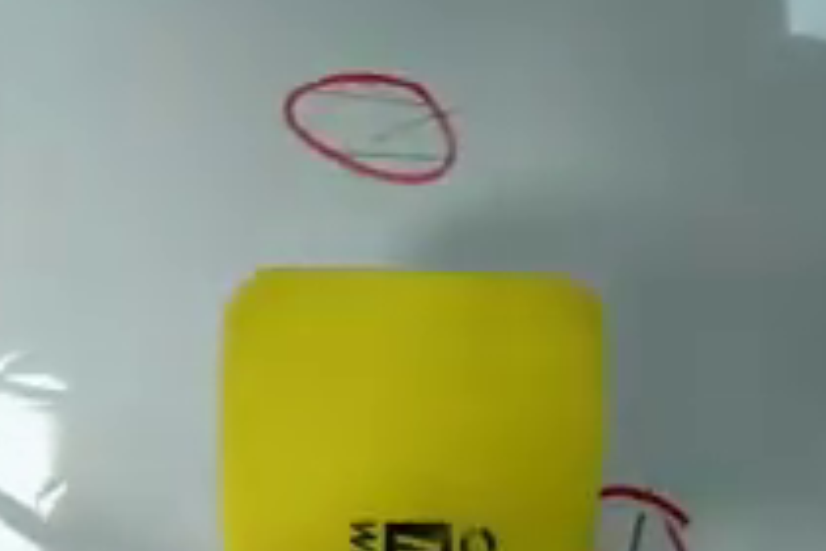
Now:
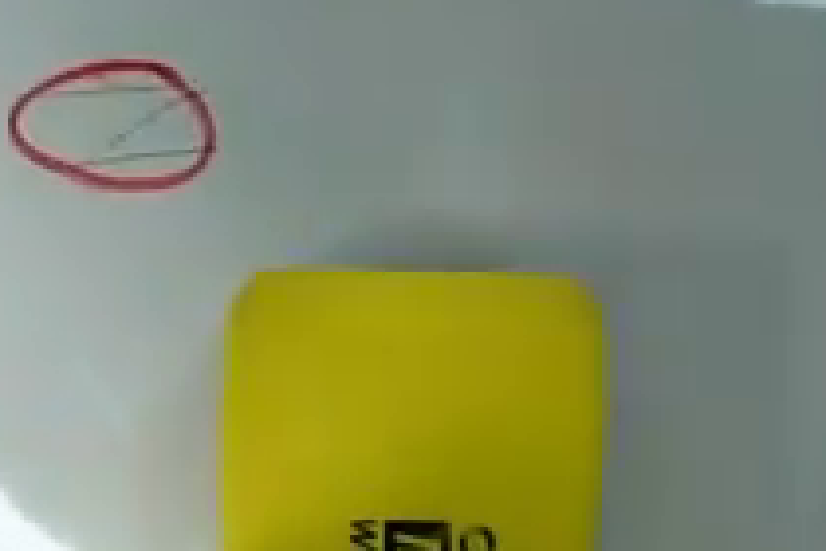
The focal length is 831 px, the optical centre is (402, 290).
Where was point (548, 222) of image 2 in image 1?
[682, 256]
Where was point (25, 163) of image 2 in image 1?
[296, 143]
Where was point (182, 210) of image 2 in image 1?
[424, 203]
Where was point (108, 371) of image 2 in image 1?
hidden
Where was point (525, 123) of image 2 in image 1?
[676, 181]
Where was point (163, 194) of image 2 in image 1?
[410, 189]
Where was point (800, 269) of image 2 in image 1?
out of view
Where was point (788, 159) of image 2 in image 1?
out of view
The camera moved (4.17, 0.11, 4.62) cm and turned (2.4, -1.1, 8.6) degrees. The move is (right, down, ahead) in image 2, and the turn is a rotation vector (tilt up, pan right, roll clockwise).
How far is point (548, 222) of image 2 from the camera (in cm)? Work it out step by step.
In image 1: (682, 256)
Lens distortion: too large to triangulate
Estimated depth: about 13.4 cm
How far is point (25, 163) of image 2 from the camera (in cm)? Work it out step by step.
In image 1: (296, 143)
Lens distortion: too large to triangulate
Estimated depth: about 13.2 cm
